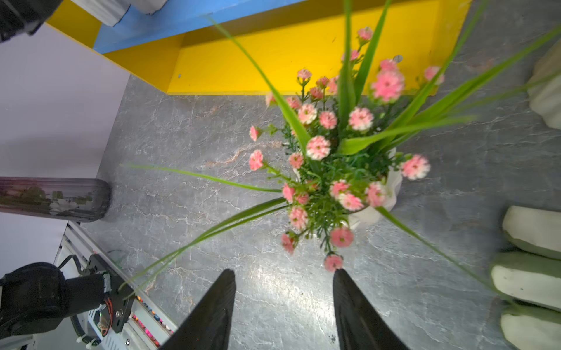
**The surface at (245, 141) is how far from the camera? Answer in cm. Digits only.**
32.2

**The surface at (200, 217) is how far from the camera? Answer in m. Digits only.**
0.336

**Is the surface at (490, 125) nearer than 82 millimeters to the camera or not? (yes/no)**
No.

